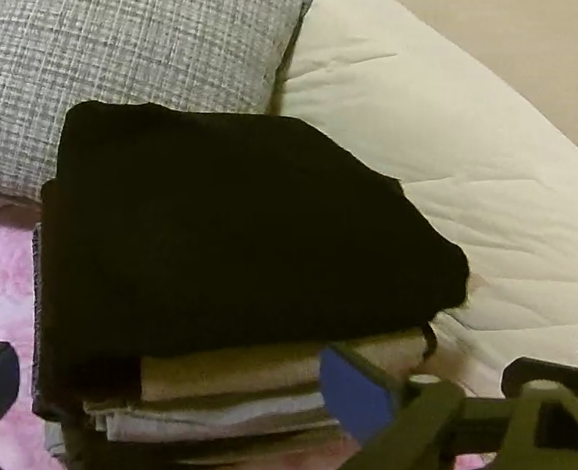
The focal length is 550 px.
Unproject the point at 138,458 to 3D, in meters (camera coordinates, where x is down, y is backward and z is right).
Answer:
(0.187, -0.410, -0.117)

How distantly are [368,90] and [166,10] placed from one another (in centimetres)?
25.3

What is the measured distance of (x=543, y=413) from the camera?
89 millimetres

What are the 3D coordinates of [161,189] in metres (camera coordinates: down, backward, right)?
(-0.033, -0.376, -0.090)

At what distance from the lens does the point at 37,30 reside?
518 mm

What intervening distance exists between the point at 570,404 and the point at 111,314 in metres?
0.269

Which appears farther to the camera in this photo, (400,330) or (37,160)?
(37,160)

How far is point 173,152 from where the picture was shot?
1.312 feet

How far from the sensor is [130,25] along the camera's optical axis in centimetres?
55.0

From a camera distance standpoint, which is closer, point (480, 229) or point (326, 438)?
point (326, 438)

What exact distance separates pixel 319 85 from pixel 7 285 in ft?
1.464

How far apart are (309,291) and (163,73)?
0.330m

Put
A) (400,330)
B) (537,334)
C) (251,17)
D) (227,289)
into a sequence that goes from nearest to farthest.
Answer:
(227,289) → (400,330) → (537,334) → (251,17)

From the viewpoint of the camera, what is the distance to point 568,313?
19.00 inches

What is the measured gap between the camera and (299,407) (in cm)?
36.9

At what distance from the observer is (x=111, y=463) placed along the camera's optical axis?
0.408m

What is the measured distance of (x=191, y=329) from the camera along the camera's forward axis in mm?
318

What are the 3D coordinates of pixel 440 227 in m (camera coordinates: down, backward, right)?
(-0.007, -0.565, 0.163)

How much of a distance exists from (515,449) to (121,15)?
23.19 inches

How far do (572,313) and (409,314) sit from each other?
0.218m

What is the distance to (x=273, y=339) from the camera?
1.127ft

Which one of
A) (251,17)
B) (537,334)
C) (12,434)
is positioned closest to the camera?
(12,434)

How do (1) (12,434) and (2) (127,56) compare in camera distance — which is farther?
(2) (127,56)
